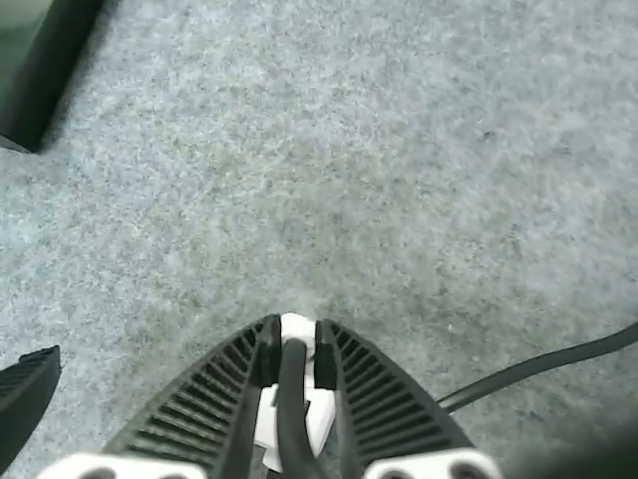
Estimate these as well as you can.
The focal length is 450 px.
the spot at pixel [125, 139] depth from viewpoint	26.3 cm
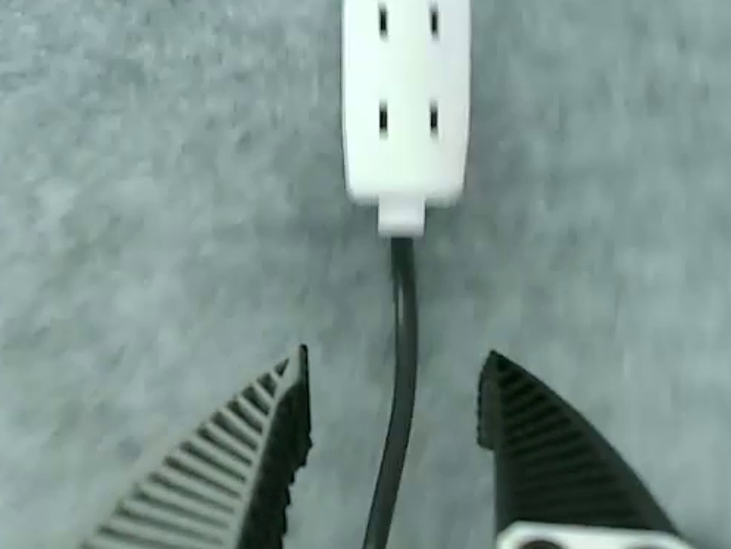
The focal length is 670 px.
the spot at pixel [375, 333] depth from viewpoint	15.3 cm
